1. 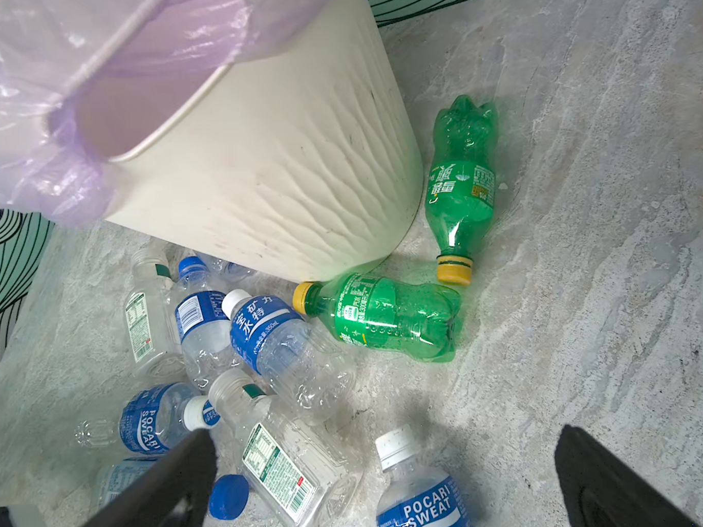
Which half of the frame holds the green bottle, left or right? right
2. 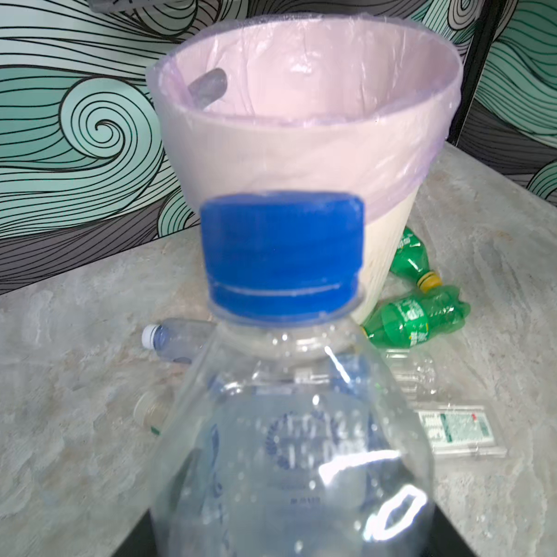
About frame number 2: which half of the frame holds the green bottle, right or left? right
